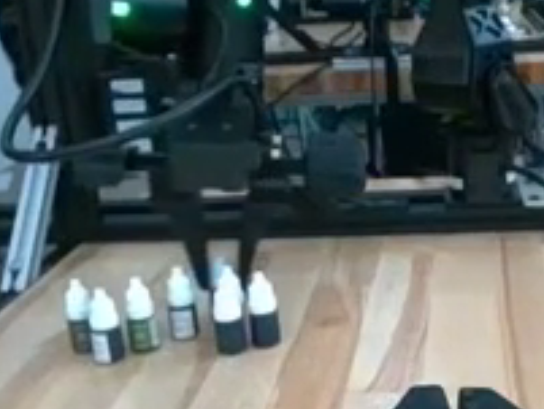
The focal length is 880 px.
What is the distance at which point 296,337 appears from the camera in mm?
579

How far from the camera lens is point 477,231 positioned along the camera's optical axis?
74.9 cm

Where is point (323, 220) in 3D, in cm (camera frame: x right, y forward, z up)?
(4.7, 78.5, -1.5)

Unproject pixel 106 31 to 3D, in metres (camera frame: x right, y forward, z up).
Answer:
(-0.090, 0.517, 0.095)

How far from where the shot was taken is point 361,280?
2.192 ft

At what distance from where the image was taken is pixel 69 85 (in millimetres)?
778

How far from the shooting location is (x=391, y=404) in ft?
1.559

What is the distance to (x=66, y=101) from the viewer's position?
78.1cm

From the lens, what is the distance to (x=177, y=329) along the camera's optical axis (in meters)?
0.591

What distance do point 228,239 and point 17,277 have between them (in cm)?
17.5

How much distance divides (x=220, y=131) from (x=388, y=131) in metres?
1.263

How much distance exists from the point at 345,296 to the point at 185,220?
133 mm

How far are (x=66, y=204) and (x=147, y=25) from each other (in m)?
0.321

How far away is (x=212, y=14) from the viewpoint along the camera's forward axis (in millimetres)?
546

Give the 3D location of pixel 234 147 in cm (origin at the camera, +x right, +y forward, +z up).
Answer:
(-2.0, 51.7, 3.2)

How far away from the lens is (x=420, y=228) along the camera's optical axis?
767 mm
